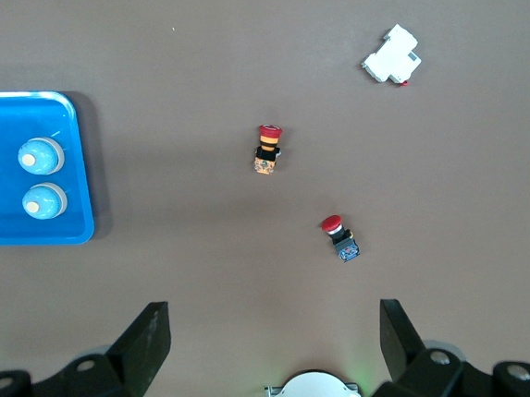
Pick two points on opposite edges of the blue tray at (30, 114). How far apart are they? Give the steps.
Physical span: about 26.5 cm
Opposite edges: (47, 91), (47, 244)
Apparent span = 244 - 91 = 153 px
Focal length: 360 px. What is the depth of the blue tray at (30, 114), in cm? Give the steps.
Depth = focal length * physical span / apparent span = 360 * 26.5 / 153 = 62.4 cm
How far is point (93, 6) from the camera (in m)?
0.559
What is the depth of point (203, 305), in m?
0.685
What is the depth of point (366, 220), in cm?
64.0
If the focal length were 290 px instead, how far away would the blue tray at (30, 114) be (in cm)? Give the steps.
Depth = focal length * physical span / apparent span = 290 * 26.5 / 153 = 50.2 cm
